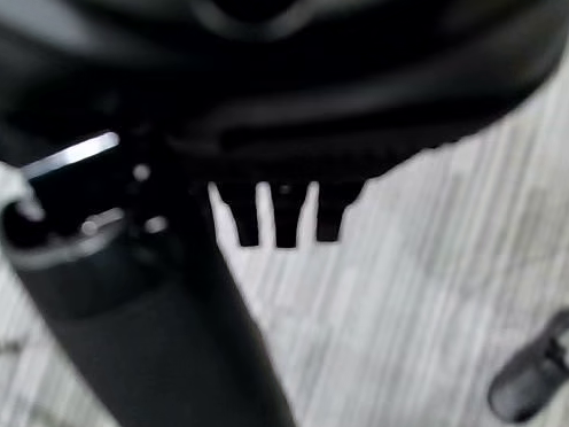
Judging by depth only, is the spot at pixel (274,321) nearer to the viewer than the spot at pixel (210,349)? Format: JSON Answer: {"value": false}
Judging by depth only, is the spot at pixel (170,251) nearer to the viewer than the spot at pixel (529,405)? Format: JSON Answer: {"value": true}
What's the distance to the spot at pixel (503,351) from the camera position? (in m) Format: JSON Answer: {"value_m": 0.504}
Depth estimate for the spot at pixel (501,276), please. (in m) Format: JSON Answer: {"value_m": 0.527}
